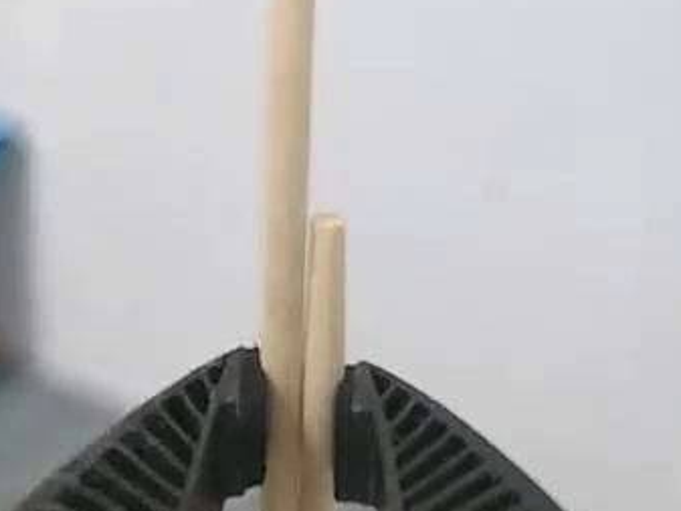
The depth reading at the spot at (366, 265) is 59.8 cm.
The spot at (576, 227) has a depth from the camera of 52.2 cm.
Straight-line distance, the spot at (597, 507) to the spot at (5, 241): 49.5 cm.
